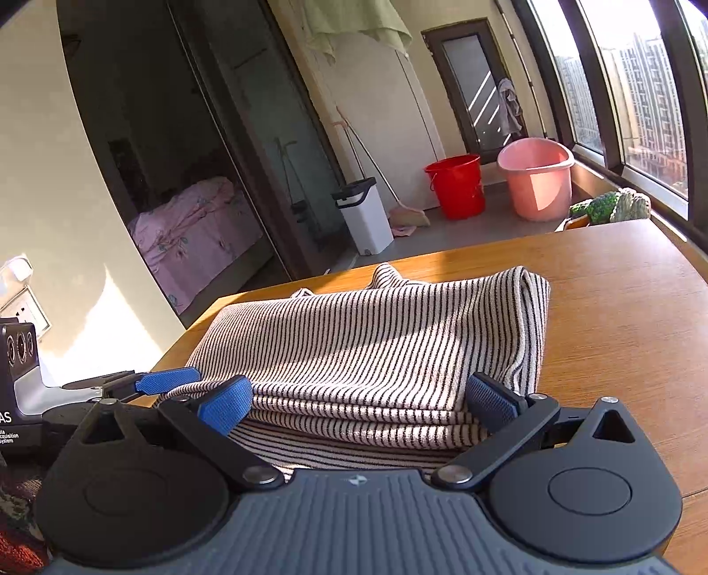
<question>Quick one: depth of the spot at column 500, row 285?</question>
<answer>The depth is 0.15 m.</answer>
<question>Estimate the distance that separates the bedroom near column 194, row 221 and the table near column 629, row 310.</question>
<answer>Estimated: 1.88 m.</answer>
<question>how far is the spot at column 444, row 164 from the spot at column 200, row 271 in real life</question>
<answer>1.58 m</answer>
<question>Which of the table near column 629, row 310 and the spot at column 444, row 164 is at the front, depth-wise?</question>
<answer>It looks like the table near column 629, row 310 is nearer.</answer>
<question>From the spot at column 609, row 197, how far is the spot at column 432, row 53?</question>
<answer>approx 1.40 m</answer>
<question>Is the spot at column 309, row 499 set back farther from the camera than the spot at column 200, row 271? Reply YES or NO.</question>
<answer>NO</answer>
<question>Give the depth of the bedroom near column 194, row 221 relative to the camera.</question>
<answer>Estimated at 1.63 m.</answer>
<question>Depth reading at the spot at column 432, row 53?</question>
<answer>1.59 m.</answer>
